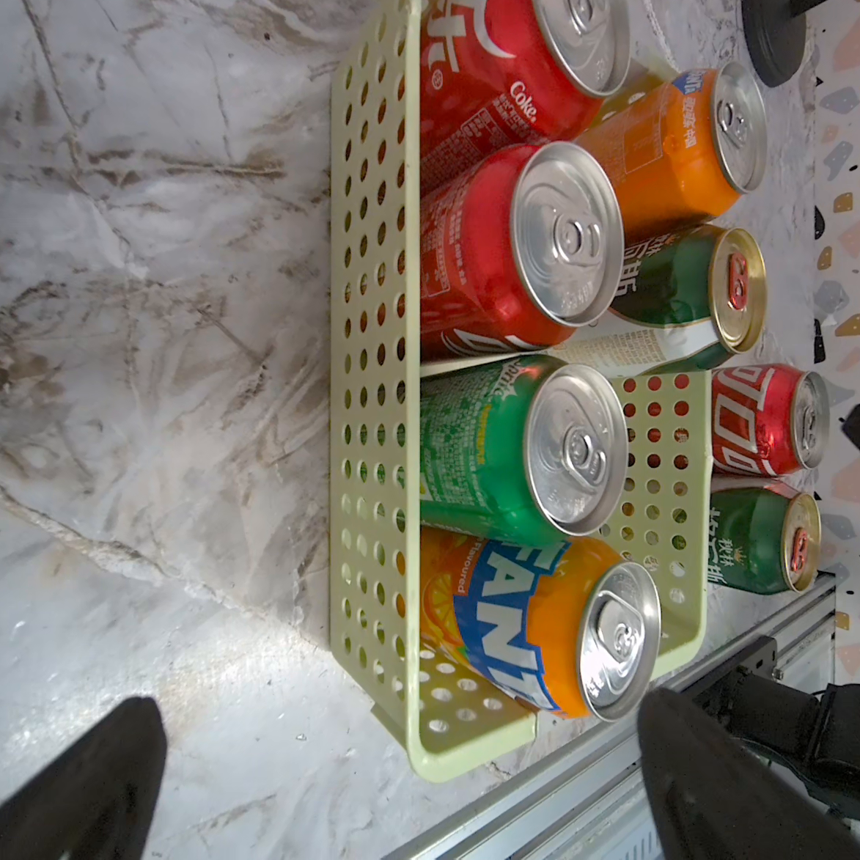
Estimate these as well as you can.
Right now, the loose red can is 28.9 cm from the gripper tips.
